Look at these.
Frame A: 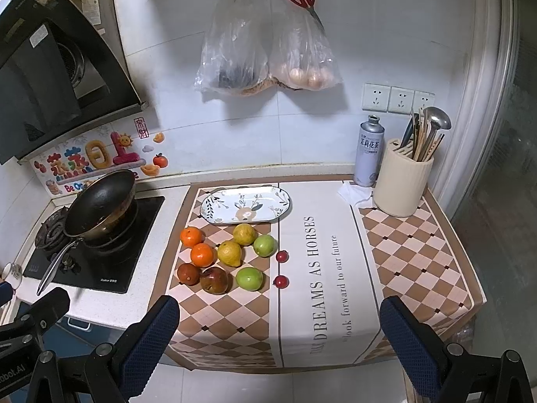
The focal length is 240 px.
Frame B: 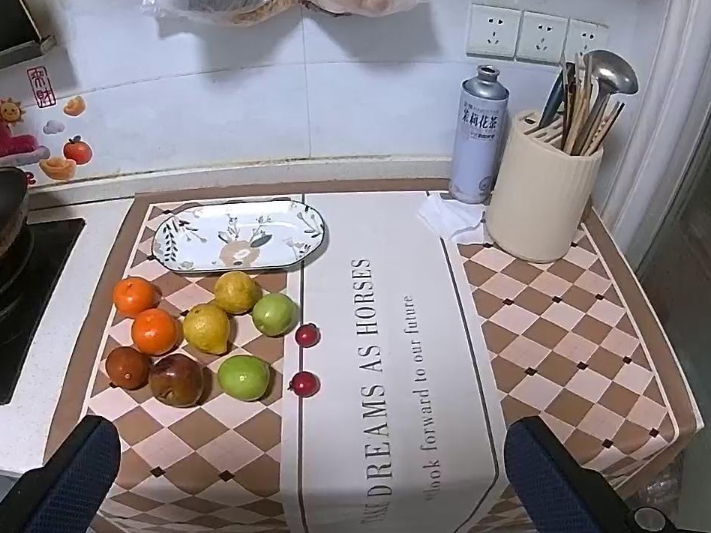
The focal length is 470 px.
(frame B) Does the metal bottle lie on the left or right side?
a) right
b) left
a)

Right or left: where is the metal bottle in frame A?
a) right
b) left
a)

